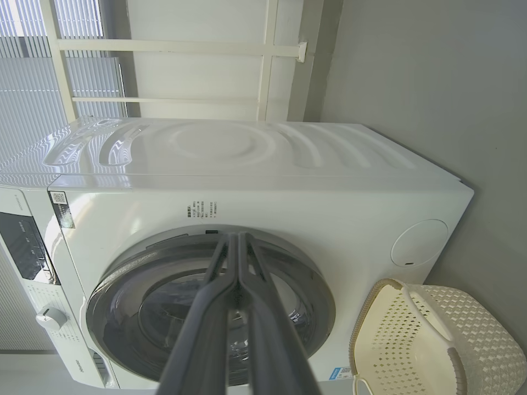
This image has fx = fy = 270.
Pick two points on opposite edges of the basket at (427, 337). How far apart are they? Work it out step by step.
Physical size ≈ 25.8 cm
Endpoints: (352, 337), (511, 337)
Size in the image = 511 - 352 = 159 px
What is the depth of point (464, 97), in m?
0.450
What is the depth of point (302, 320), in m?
0.490
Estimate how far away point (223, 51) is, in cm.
98.4
